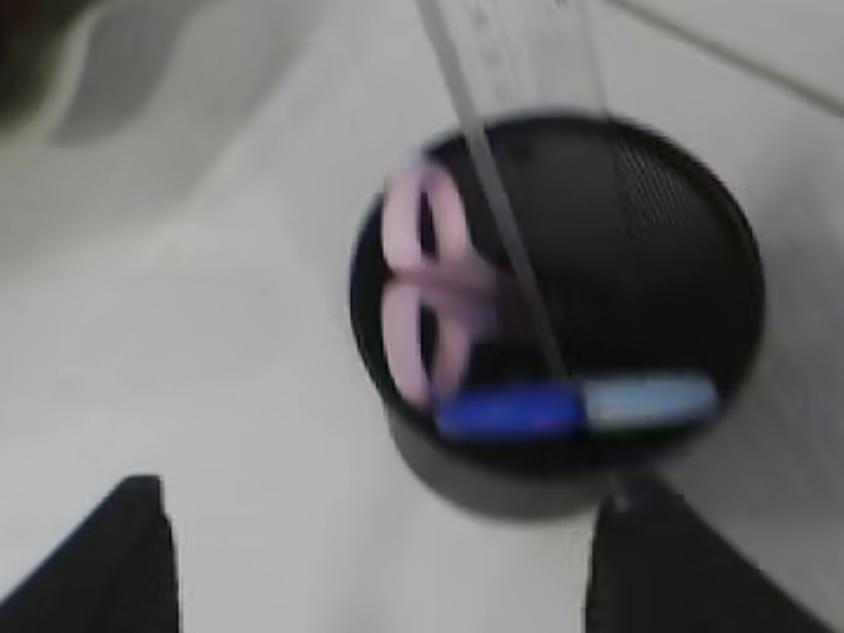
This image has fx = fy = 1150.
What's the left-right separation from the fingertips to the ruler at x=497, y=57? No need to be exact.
Something like 1 in to the right.

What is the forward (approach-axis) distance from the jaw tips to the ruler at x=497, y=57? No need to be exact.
Still 5 in.

